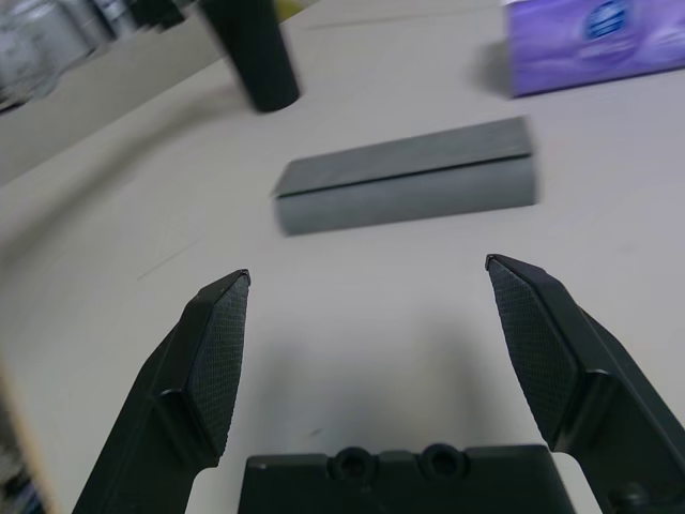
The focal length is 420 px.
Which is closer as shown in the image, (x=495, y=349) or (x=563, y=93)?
(x=495, y=349)

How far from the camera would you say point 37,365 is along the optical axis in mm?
254

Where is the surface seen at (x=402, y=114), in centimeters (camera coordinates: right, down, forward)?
(5.8, -12.5, 36.7)

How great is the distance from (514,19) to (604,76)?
76 mm

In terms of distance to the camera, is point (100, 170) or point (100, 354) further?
point (100, 170)

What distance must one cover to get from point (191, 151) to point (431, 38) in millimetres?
304

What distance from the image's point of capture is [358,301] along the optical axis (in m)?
0.22

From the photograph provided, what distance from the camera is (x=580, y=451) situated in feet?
0.28

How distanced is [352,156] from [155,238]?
17.5 cm

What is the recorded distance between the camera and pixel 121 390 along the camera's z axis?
0.22 m

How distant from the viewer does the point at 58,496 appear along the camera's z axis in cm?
18.3

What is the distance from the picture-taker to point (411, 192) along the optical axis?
0.24 metres

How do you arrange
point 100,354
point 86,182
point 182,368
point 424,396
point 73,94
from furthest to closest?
point 73,94 → point 86,182 → point 100,354 → point 424,396 → point 182,368

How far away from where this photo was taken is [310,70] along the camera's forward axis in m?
0.53

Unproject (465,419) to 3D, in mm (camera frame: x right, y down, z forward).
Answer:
(49, 62, 160)

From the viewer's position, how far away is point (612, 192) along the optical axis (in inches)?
8.70

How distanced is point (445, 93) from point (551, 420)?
0.34 metres

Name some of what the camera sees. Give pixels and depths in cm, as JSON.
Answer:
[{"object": "case", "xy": [407, 187], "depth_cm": 23.7}]
